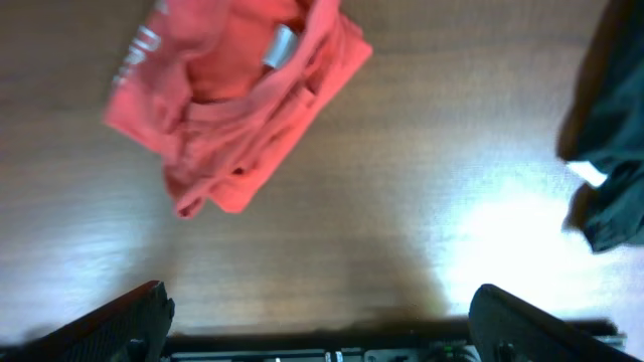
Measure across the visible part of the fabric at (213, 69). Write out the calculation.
True size ≈ 17.2 cm
Edge pixels: (150, 18), (298, 139)
Size in the image = sqrt((298 - 150)^2 + (139 - 18)^2) = 191 px
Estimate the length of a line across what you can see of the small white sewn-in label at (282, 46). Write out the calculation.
True size ≈ 3.3 cm
Edge pixels: (273, 66), (290, 30)
Size in the image = sqrt((290 - 273)^2 + (66 - 30)^2) = 40 px
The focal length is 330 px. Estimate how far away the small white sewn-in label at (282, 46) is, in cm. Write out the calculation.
Depth = focal length * true size / size in the image = 330 * 3.3 / 40 = 27.2 cm
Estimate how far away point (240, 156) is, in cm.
28.9
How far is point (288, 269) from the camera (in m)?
0.40
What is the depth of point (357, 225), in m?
0.37
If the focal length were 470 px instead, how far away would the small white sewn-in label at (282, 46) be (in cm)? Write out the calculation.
Depth = focal length * true size / size in the image = 470 * 3.3 / 40 = 38.8 cm
